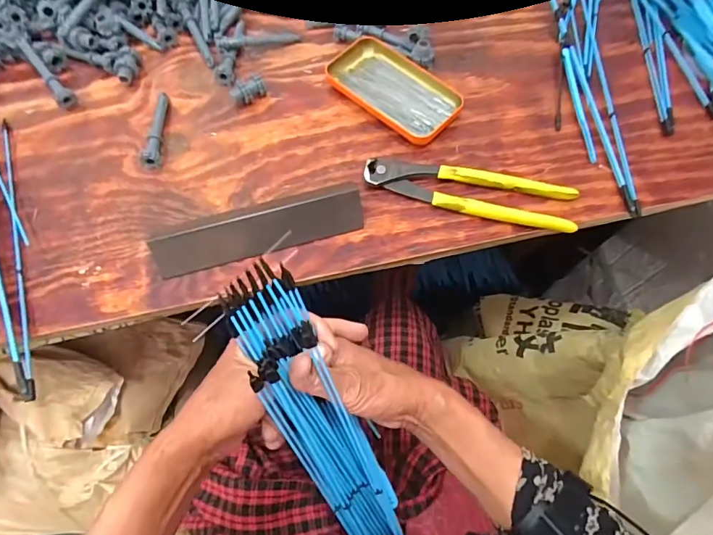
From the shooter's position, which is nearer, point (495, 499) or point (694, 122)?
point (495, 499)

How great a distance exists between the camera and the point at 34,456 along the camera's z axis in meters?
0.750

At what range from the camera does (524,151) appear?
45.9cm

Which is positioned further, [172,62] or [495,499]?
[172,62]

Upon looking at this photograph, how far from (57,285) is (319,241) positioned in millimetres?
245

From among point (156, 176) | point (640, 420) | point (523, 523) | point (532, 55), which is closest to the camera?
point (523, 523)

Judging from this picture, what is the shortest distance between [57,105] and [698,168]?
26.98 inches

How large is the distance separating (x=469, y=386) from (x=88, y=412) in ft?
1.686

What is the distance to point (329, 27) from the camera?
0.541 metres

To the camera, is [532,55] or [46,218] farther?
[532,55]

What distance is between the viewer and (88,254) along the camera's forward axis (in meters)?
0.426

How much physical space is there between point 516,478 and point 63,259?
0.441 m

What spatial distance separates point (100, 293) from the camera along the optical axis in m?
0.412

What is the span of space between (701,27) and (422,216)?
0.404 metres

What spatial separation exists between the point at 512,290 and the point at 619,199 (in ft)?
2.012

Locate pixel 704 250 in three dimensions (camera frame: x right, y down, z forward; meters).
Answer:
(0.651, -0.032, 0.812)

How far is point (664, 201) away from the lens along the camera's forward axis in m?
0.434

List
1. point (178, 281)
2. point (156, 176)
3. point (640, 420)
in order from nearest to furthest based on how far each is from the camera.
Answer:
point (178, 281), point (156, 176), point (640, 420)

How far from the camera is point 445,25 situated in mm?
540

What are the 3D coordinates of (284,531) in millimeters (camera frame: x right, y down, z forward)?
(-72, 264, 447)

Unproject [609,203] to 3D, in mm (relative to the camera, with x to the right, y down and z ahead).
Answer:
(250, -63, 431)

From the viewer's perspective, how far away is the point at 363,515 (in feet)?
1.379

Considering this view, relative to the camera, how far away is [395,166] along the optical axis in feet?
1.437
